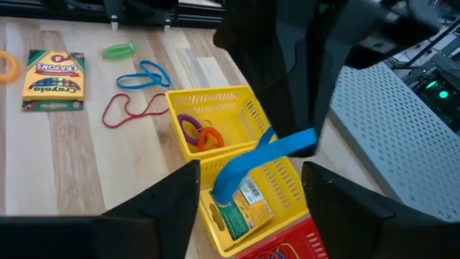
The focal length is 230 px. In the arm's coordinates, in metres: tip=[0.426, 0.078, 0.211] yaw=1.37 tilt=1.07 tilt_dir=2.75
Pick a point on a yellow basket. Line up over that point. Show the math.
Yellow basket: at (237, 216)
Spot straight below the gripper: (252, 170)
Gap right in the picture: about 0.059 m, ignoring height (the point only appears left of the landing spot because of the viewpoint)
Gap up in the picture: about 0.042 m, ignoring height (the point only appears below the landing spot because of the viewpoint)
Picture right, in the arm's axes = (cos(yaw), sin(yaw)) = (cos(1.37), sin(1.37)) = (0.199, 0.980)
Picture up, in the arm's axes = (-sin(yaw), cos(yaw)) = (-0.980, 0.199)
Move = gap right * picture right + gap up * picture up = 0.059 * (0.199, 0.980) + 0.042 * (-0.980, 0.199) = (-0.029, 0.066) m
Target = tip + move = (0.426, 0.078) + (-0.029, 0.066) = (0.397, 0.144) m
Length of the move = sqrt((-0.029)^2 + 0.066^2) = 0.072 m
Lined up before moving (within 0.02 m)? 0.072 >= 0.02, so no
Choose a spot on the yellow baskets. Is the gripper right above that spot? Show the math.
Yellow baskets: at (216, 108)
Spot straight below the gripper: (252, 170)
Gap right in the picture: about 0.029 m, ignoring height (the point only appears left of the landing spot because of the viewpoint)
Gap up in the picture: about 0.228 m
Picture right, in the arm's axes = (cos(yaw), sin(yaw)) = (cos(1.37), sin(1.37)) = (0.199, 0.980)
Picture up, in the arm's axes = (-sin(yaw), cos(yaw)) = (-0.980, 0.199)
Move = gap right * picture right + gap up * picture up = 0.029 * (0.199, 0.980) + 0.228 * (-0.980, 0.199) = (-0.218, 0.074) m
Target = tip + move = (0.426, 0.078) + (-0.218, 0.074) = (0.208, 0.152) m
Length of the move = sqrt((-0.218)^2 + 0.074^2) = 0.230 m
Lined up (within 0.02 m)? 0.230 >= 0.02, so no
